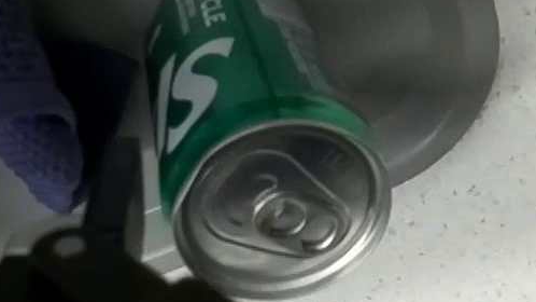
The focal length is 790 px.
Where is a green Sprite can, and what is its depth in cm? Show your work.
Position in the image: (272, 172)
Edges: (158, 165), (340, 95)
Size in the image = √((340 − 158)² + (165 − 95)²) = 195 px
Actual size ≈ 4.8 cm
Depth = focal length × actual size / size in the image = 790 × 4.8 / 195 = 19.4 cm
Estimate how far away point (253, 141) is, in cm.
18.2
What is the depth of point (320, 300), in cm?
35.2
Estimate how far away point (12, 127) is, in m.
0.193
